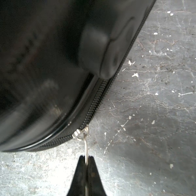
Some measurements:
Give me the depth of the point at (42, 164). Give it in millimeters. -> 176
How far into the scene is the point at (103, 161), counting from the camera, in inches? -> 6.9
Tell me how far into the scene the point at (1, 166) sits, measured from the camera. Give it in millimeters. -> 177
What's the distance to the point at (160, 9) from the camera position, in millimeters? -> 231
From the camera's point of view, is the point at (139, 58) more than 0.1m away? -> Yes
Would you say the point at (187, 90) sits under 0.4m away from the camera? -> Yes
